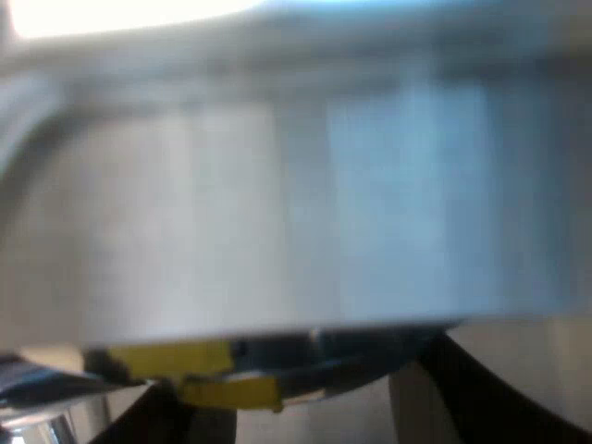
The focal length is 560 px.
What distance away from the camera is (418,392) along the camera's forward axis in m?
0.092

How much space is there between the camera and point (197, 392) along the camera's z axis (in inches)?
3.47

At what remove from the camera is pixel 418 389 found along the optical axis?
9.2cm

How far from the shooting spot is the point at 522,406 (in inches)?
2.77

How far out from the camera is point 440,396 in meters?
0.080

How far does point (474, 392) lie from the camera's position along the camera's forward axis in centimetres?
7.7
